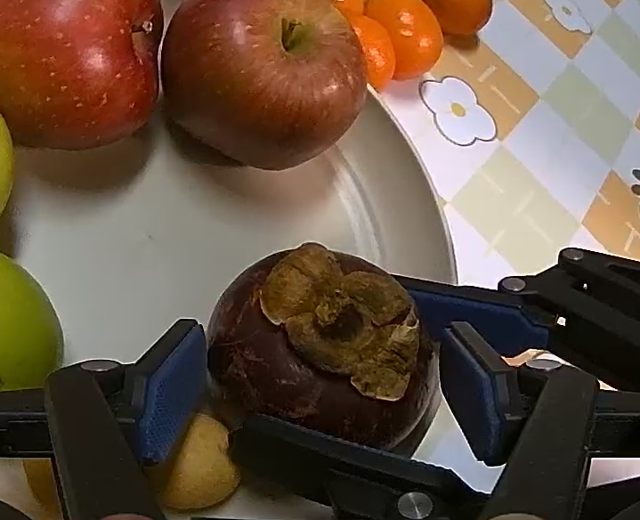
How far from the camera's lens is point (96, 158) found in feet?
0.671

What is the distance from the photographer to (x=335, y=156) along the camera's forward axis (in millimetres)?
246

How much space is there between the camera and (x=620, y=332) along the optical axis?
6.57 inches

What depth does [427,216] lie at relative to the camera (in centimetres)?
23.0

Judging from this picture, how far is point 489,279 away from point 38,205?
173 millimetres

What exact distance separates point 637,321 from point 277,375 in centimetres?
9.9

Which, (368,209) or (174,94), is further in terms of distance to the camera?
(368,209)

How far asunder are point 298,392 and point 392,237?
104mm

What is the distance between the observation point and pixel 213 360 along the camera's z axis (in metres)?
0.153

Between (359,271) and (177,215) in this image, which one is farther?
(177,215)

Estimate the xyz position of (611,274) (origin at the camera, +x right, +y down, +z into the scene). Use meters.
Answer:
(0.089, 0.006, 0.190)

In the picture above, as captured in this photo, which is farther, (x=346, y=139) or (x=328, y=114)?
(x=346, y=139)

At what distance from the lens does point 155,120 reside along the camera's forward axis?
0.220 meters

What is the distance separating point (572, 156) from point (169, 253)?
222mm

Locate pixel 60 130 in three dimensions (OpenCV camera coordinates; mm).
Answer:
(-72, -34, 172)

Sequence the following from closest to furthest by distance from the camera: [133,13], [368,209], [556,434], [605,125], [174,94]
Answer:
1. [556,434]
2. [133,13]
3. [174,94]
4. [368,209]
5. [605,125]

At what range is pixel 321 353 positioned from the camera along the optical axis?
0.468ft

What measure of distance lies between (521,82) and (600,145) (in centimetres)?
5.9

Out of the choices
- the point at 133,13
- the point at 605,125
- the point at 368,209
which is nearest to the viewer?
the point at 133,13

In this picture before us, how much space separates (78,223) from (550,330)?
0.469 feet

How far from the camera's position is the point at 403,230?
0.234m

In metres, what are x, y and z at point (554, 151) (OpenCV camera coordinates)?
(0.120, -0.053, 0.321)

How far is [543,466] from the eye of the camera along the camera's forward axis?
76 millimetres
